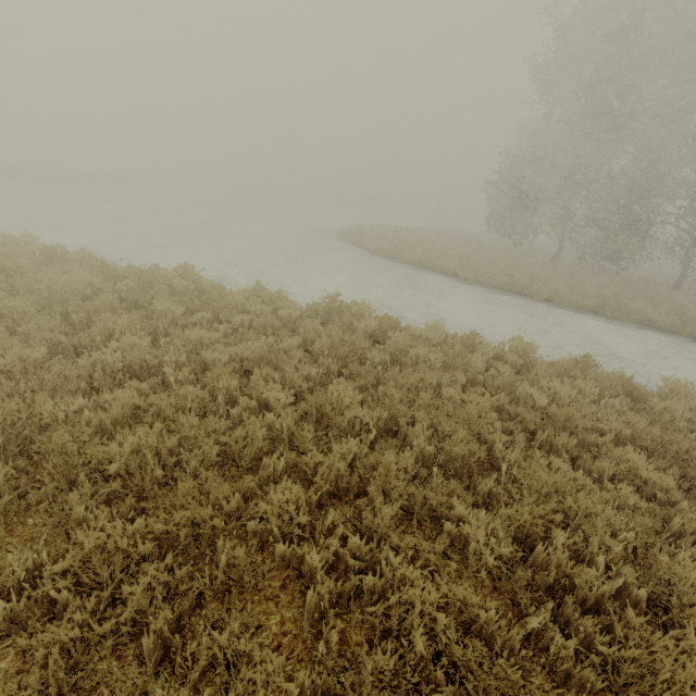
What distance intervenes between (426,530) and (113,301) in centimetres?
714

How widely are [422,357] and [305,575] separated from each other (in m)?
4.37

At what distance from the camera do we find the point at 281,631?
2.67 metres

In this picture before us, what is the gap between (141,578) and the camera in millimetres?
2605

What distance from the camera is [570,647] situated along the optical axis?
2.74m

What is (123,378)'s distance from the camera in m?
5.18

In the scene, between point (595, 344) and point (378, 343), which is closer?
point (378, 343)

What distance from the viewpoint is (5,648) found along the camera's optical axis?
236 centimetres

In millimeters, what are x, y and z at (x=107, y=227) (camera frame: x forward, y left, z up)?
(17328, 11994, 5984)

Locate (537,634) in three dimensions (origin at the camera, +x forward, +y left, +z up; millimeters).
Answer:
(2834, -1545, -2334)

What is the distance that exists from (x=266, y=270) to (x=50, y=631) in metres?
12.7

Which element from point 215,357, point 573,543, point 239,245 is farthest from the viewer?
point 239,245

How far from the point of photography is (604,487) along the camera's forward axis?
444cm

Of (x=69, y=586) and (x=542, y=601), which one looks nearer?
(x=69, y=586)

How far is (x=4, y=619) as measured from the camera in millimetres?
2348

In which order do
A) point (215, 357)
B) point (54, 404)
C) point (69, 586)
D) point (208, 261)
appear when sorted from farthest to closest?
point (208, 261)
point (215, 357)
point (54, 404)
point (69, 586)

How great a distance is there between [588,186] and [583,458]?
2260 centimetres

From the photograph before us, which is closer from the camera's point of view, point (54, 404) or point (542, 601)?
point (542, 601)

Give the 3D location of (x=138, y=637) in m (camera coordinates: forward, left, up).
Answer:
(2.51, 1.51, -2.09)

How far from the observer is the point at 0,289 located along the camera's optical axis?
6.57m

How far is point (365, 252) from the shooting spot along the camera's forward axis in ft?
65.2

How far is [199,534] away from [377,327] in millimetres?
5573
